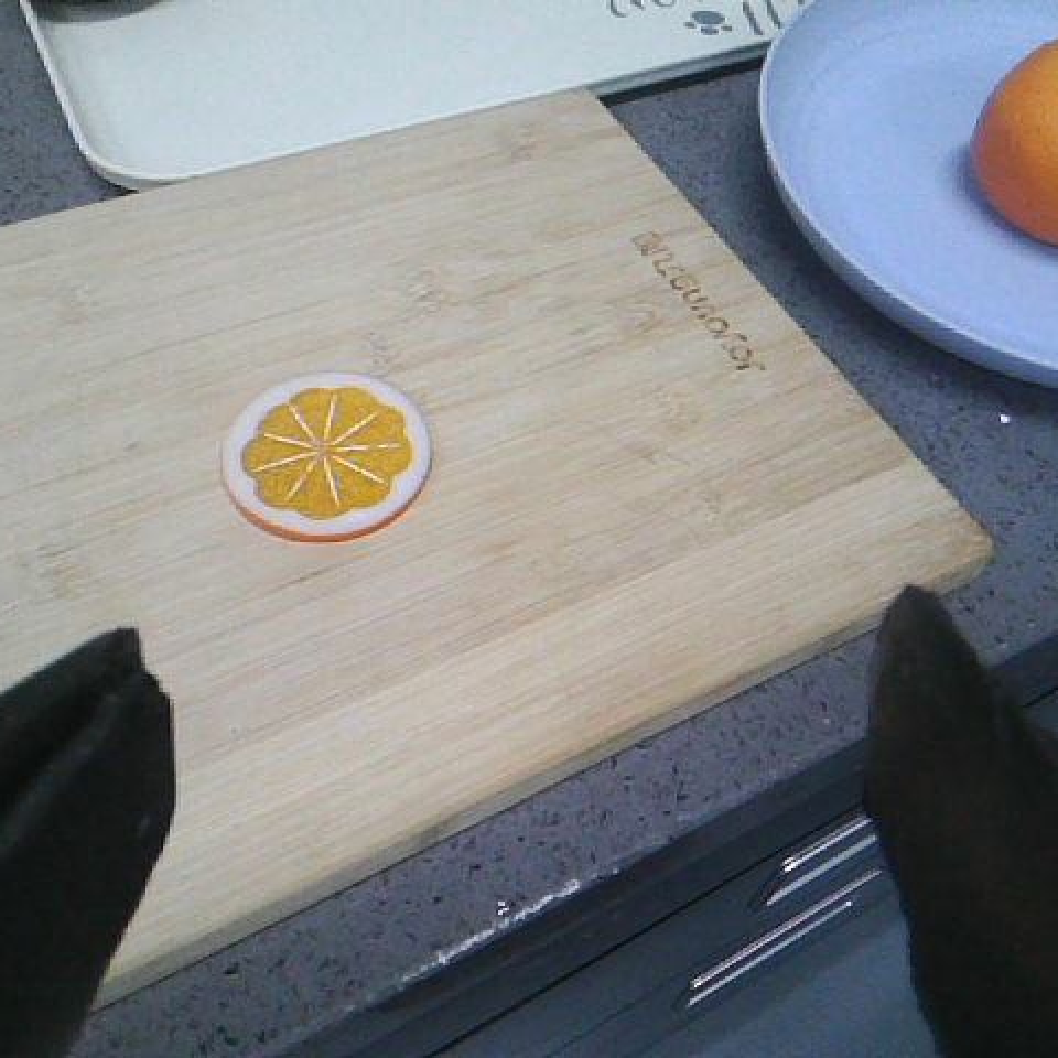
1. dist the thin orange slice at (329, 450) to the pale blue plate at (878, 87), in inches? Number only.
11.4
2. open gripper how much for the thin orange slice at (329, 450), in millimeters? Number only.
57
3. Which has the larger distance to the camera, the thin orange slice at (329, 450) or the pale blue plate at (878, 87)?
pale blue plate
